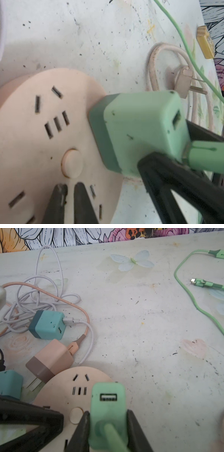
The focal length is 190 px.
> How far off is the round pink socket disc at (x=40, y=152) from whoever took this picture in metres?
~0.092m
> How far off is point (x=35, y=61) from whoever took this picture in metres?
~0.121m
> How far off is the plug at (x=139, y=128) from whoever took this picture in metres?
~0.101m
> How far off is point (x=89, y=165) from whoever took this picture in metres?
~0.121m
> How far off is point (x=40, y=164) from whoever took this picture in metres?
~0.093m
